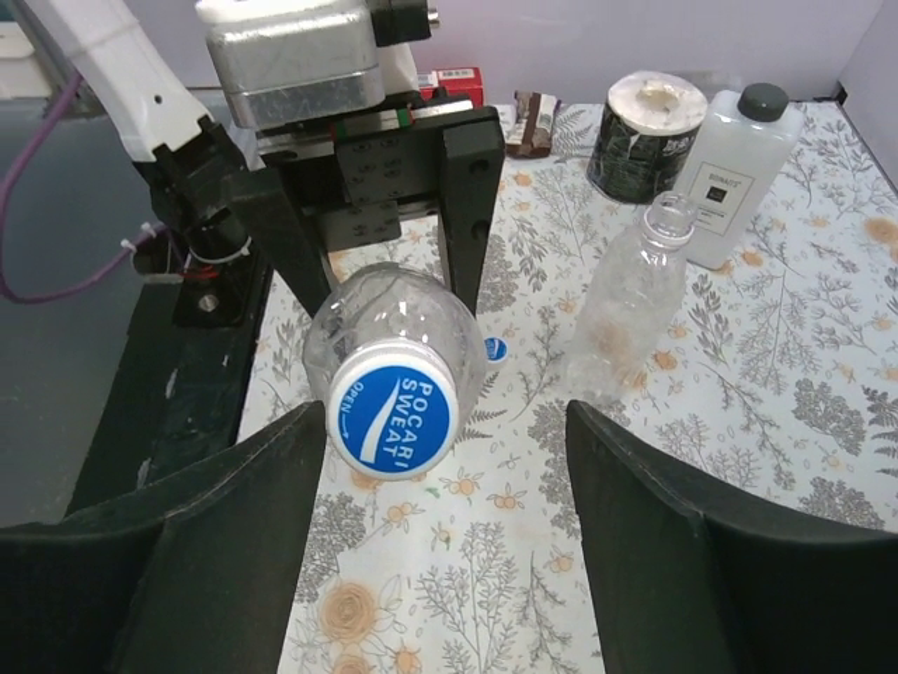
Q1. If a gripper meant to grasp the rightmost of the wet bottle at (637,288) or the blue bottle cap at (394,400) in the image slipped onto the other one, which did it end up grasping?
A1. The blue bottle cap

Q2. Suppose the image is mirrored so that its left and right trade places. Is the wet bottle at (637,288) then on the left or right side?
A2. Left

